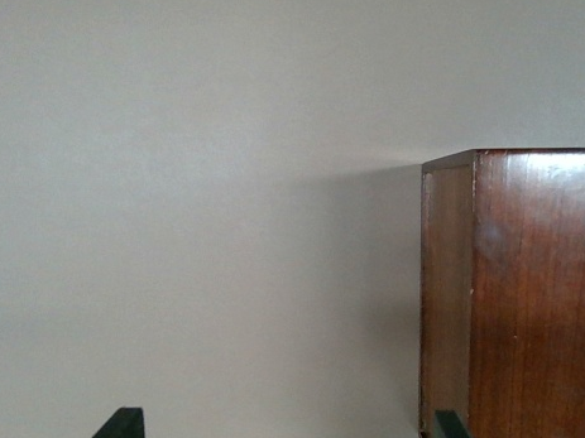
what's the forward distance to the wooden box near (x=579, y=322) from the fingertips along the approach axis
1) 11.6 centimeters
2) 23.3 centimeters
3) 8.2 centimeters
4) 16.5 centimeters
2
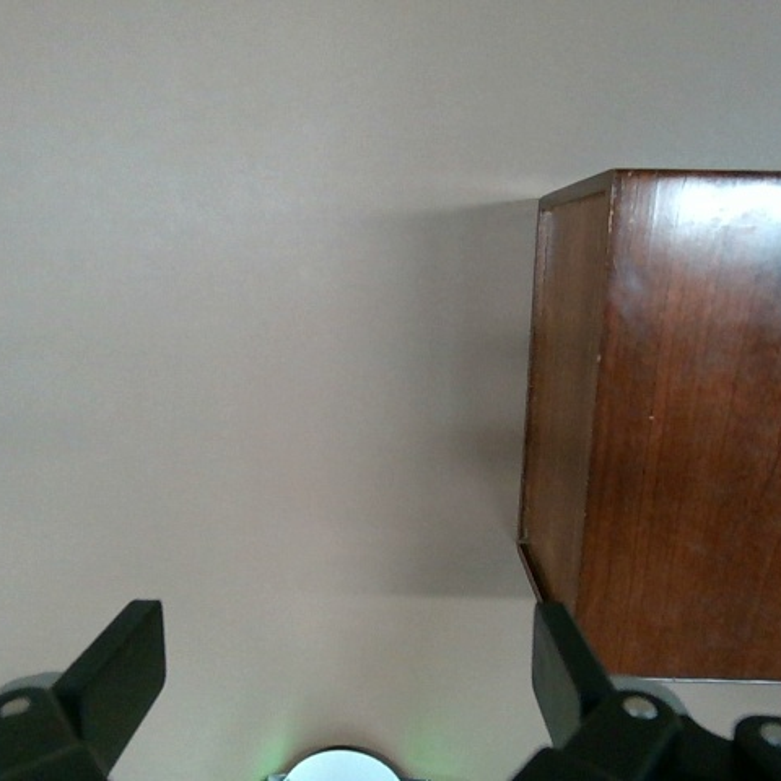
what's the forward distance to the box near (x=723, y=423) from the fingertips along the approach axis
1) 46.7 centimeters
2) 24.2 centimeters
2
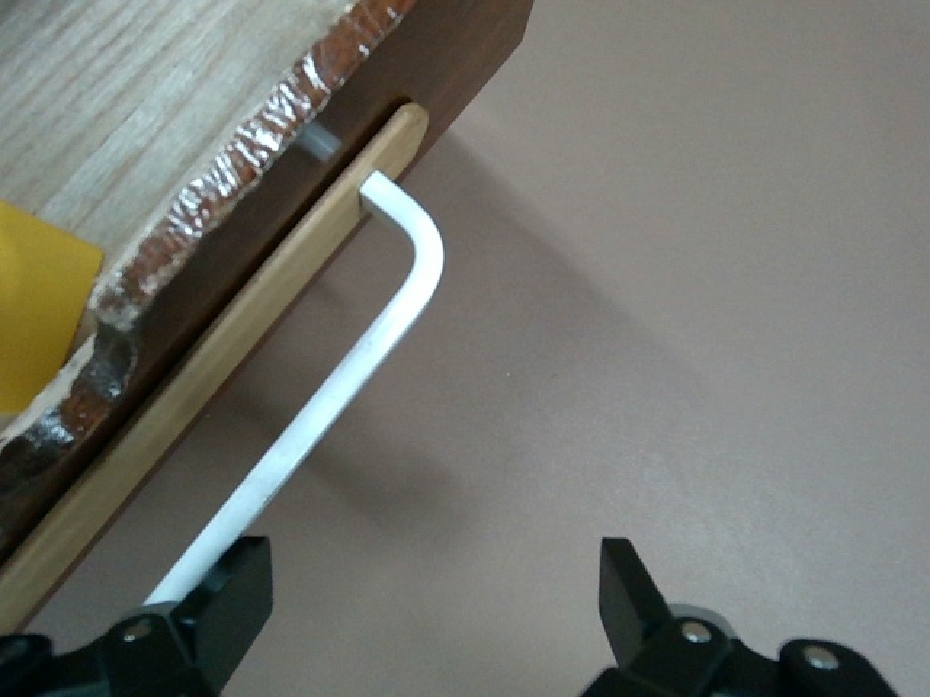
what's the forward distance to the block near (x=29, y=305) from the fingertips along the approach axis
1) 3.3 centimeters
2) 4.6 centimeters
1
